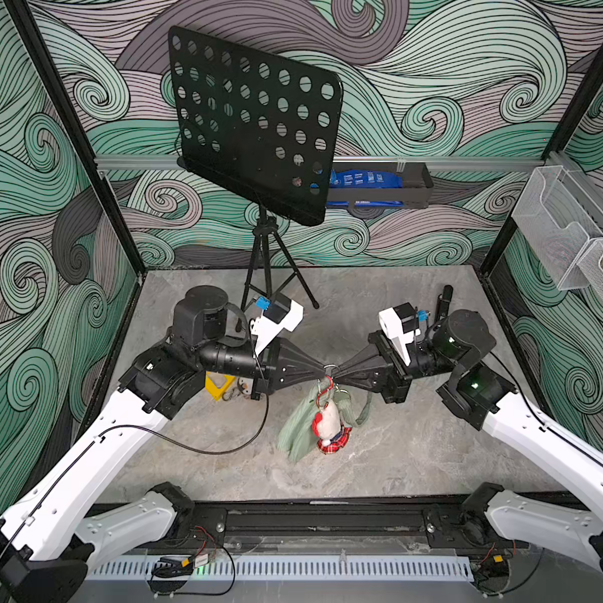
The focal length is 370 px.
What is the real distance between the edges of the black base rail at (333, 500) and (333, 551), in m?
0.091
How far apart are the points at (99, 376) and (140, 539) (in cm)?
57.6
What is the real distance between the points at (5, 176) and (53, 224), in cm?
14.8
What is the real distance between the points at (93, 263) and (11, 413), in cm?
43.4
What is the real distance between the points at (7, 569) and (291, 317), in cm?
38.6
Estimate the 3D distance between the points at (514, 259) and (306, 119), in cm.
84.3
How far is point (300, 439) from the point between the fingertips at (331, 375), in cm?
11.0
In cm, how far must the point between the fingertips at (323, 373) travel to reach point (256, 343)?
11.0
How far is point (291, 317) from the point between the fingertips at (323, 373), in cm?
11.4
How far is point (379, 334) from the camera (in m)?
0.577
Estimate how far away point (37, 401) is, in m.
0.789
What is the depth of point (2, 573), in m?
0.356
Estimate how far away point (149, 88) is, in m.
0.845
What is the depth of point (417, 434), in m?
0.874
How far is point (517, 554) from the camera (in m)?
0.711
